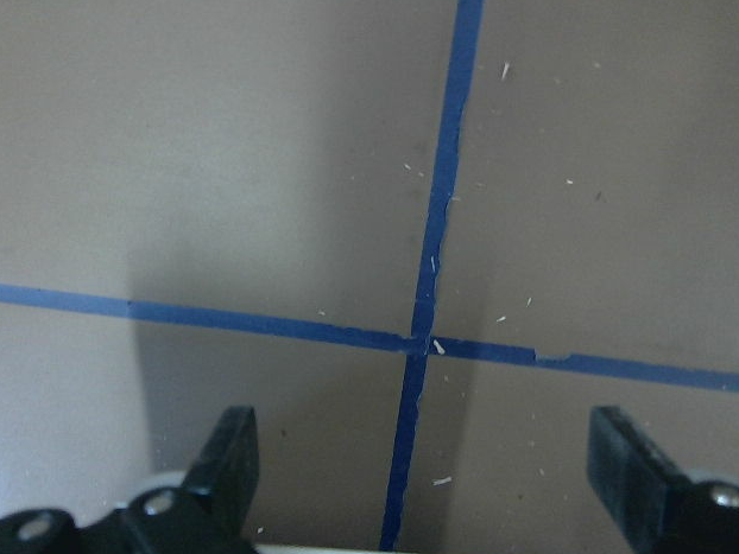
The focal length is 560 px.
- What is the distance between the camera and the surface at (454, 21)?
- about 21.7 centimetres
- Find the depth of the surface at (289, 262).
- about 25.6 centimetres
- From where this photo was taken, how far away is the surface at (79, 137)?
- about 24.6 centimetres
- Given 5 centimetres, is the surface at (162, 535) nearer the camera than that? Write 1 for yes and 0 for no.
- 0
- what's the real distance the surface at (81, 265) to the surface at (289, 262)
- about 10.0 centimetres
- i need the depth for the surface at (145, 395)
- about 28.7 centimetres
